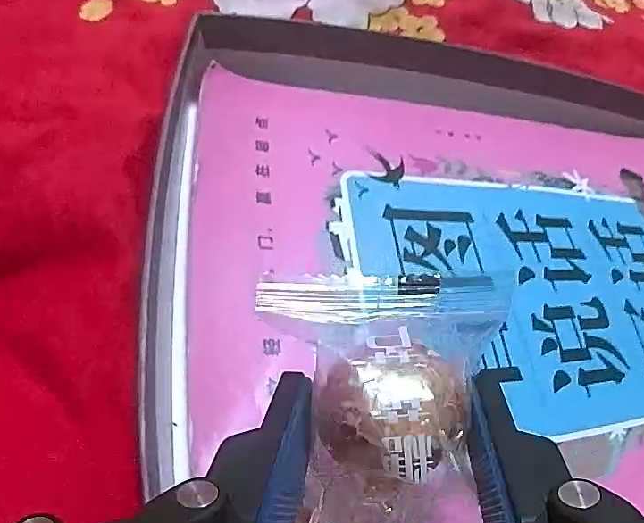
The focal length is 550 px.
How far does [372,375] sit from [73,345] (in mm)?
98

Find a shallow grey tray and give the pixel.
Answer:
(170, 208)

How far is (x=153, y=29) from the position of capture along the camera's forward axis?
242mm

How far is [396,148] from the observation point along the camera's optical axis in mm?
231

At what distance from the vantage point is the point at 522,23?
0.31m

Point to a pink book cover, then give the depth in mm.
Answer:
(317, 190), 208 mm

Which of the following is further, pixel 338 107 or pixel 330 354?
pixel 338 107

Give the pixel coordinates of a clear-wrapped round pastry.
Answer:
(393, 422)

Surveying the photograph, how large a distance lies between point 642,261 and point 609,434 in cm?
9.7

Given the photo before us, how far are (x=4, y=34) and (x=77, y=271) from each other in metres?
0.14

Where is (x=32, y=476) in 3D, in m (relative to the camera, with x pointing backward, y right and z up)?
(-0.128, -0.081, -0.058)

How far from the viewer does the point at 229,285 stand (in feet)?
0.58

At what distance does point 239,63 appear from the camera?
228 millimetres

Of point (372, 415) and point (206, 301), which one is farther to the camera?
point (206, 301)

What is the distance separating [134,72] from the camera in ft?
0.72

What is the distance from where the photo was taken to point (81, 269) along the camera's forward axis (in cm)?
16.6

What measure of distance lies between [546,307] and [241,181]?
0.409ft

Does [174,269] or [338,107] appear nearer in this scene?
[174,269]

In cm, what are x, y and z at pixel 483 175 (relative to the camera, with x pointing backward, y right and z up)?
(-23.5, 7.1, 3.8)

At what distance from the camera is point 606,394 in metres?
0.18
